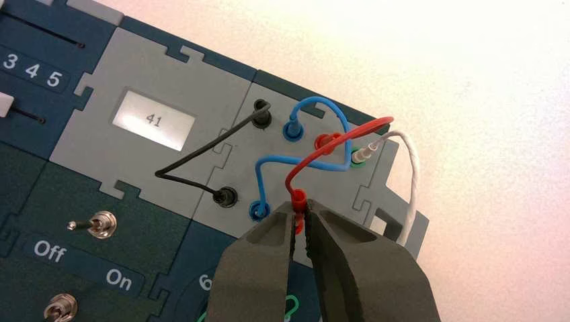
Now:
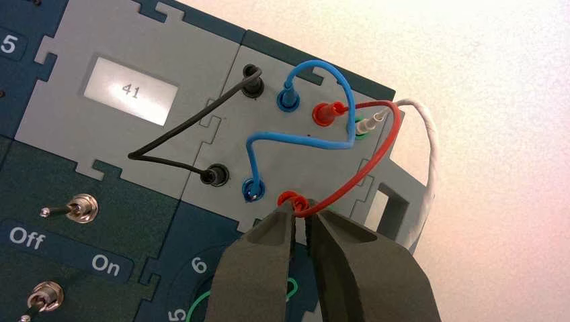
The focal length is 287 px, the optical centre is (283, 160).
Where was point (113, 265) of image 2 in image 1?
[125, 280]
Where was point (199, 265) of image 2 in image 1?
[206, 282]
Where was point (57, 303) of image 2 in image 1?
[70, 315]
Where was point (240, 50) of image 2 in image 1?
[251, 87]
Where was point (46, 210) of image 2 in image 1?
[72, 223]
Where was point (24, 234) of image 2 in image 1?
[47, 247]
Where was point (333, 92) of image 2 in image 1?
[333, 125]
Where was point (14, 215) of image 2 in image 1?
[40, 229]
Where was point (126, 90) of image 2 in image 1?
[150, 120]
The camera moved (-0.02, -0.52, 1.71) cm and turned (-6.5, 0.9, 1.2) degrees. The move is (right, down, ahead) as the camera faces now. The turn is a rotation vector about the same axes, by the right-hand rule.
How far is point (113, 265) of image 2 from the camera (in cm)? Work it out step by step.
In image 1: (125, 280)
Lens distortion: small
Without the rotation = (125, 280) rotated by (6.5, -0.9, -1.2) degrees = (128, 247)
Disparity in y = 247 - 265 = -18 px
Pixels from centre = 247 - 160 = 87 px
Depth = (focal length * move down - pixels from centre * move ahead) / disparity = (287 * (-0.52) - 87 * 1.71) / (-18) = (-149.24 - 148.77) / (-18) = -298.01 / (-18) = 16.6 cm
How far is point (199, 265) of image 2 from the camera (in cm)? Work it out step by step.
In image 1: (206, 282)
Lens distortion: small
Without the rotation = (206, 282) rotated by (6.5, -0.9, -1.2) degrees = (207, 247)
Disparity in y = 247 - 265 = -18 px
Pixels from centre = 247 - 160 = 87 px
Depth = (focal length * move down - pixels from centre * move ahead) / disparity = (287 * (-0.52) - 87 * 1.71) / (-18) = (-149.24 - 148.77) / (-18) = -298.01 / (-18) = 16.6 cm
